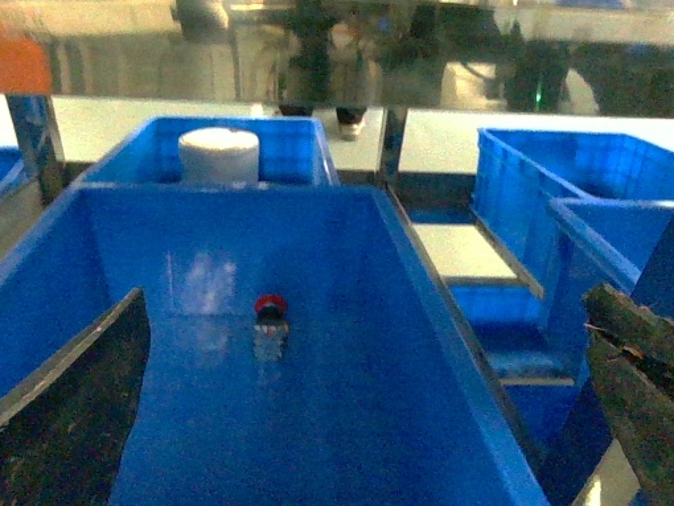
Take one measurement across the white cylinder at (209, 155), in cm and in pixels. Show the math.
Actual size ≈ 13.3 cm
Endpoints: (180, 155), (258, 155)
Apparent size = 258 − 180 = 78 px
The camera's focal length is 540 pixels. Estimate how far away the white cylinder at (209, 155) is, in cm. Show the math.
Distance from the camera = focal length × actual size / apparent size = 540 × 13.3 / 78 = 92.1 cm
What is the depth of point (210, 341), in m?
0.612
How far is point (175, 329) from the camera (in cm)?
62.8
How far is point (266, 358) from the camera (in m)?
0.589
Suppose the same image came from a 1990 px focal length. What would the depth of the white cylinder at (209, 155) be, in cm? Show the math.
Distance from the camera = focal length × actual size / apparent size = 1990 × 13.3 / 78 = 339.3 cm
